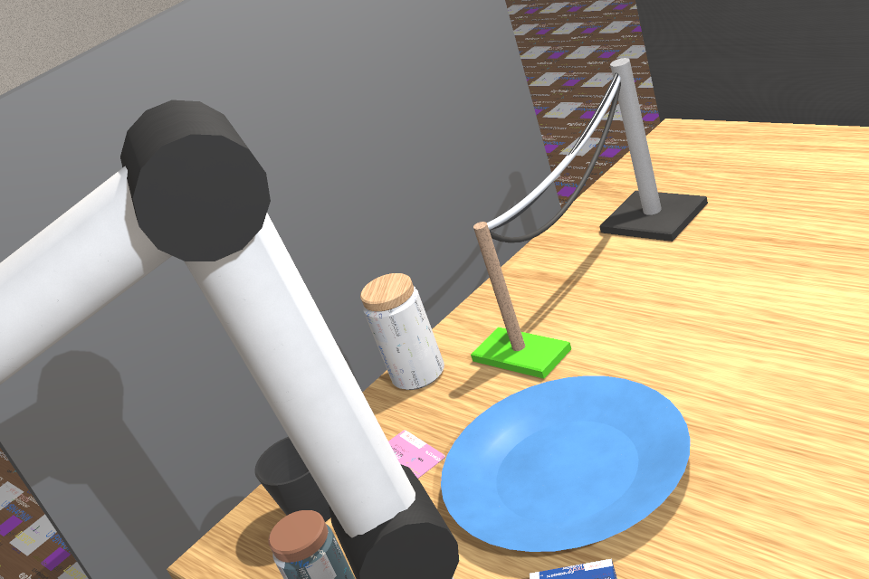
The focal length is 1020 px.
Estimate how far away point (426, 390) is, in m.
1.295
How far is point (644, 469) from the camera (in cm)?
105.0
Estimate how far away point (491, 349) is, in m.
1.301
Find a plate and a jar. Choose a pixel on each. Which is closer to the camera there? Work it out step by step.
Plate: pixel (565, 463), depth: about 109.7 cm
Jar: pixel (402, 331), depth: about 125.2 cm
Comparison: 109.7 < 125.2
Closer to the camera: plate
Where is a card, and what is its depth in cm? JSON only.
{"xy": [415, 453], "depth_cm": 119.3}
